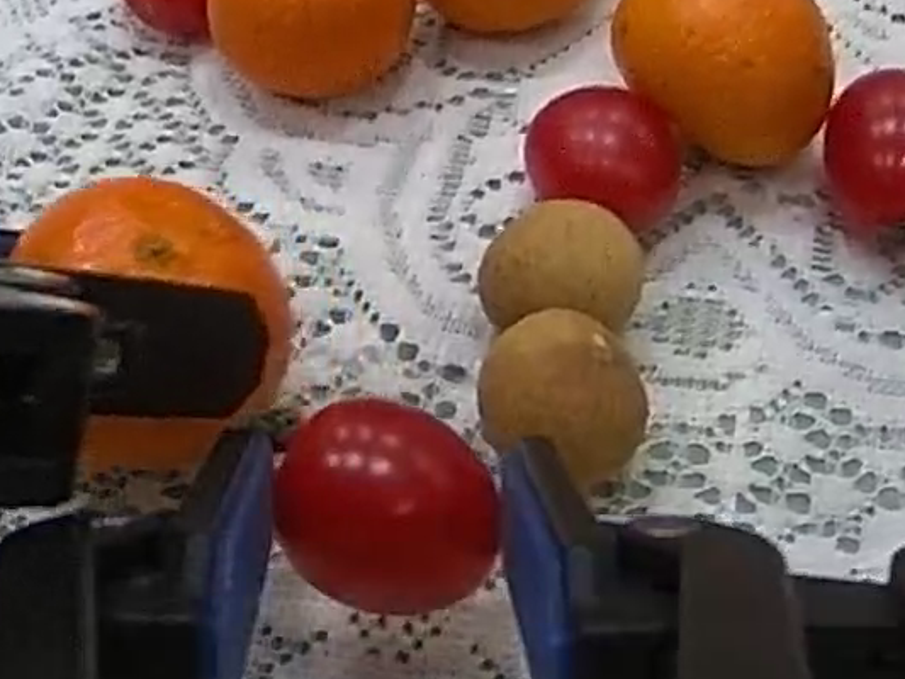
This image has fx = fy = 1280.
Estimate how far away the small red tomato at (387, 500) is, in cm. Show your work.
Real span ≈ 2.5 cm
Edges: (387, 401), (387, 615)
Span in the image = 615 − 401 = 214 px
Distance from the camera = focal length × real span / span in the image = 1280 × 2.5 / 214 = 15.0 cm
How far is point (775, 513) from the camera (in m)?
0.20
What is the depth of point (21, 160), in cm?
27.5
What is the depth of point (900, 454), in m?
0.20
